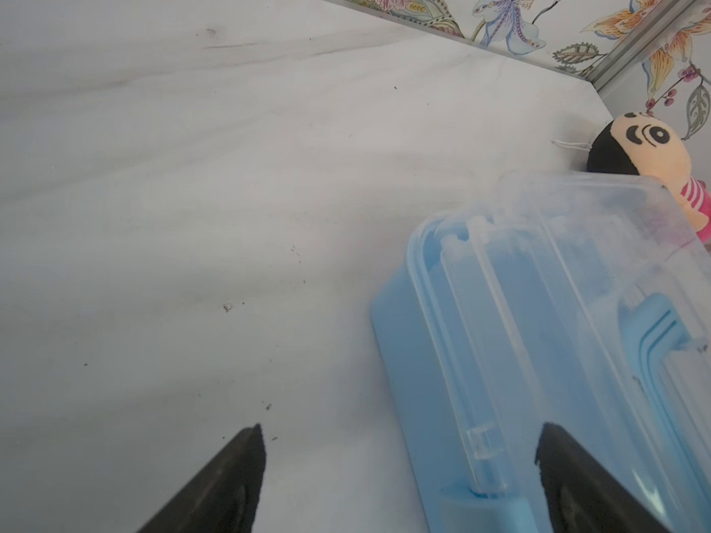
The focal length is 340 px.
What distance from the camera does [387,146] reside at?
28.5 centimetres

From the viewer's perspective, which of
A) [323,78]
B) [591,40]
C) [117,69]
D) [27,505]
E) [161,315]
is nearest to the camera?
[27,505]

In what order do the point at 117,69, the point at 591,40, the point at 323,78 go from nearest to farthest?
the point at 117,69
the point at 323,78
the point at 591,40

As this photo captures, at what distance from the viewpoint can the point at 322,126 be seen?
0.268 metres

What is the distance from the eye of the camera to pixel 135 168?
0.206 metres

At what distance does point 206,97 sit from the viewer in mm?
242

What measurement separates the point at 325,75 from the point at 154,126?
13.9 centimetres

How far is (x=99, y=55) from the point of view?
8.93 inches

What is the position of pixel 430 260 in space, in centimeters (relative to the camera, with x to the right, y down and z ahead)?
(3.3, -0.3, 14.7)

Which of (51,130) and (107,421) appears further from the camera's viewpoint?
(51,130)

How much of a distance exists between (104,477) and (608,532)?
17.4 centimetres

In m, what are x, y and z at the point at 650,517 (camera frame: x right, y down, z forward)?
(0.054, 0.043, 0.058)

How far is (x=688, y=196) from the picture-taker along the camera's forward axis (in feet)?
1.125

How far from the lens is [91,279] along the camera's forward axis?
17.8 cm

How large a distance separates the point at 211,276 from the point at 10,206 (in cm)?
8.7

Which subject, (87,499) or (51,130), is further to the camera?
(51,130)

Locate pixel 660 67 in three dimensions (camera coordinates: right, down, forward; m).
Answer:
(0.518, -0.316, 0.503)

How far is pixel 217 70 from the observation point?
255 mm

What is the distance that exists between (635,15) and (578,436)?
26.71 inches

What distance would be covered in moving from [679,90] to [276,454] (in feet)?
2.420

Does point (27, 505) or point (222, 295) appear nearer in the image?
point (27, 505)

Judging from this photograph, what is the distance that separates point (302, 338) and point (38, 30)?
22.5cm

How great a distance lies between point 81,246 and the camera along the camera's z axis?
18.2 centimetres
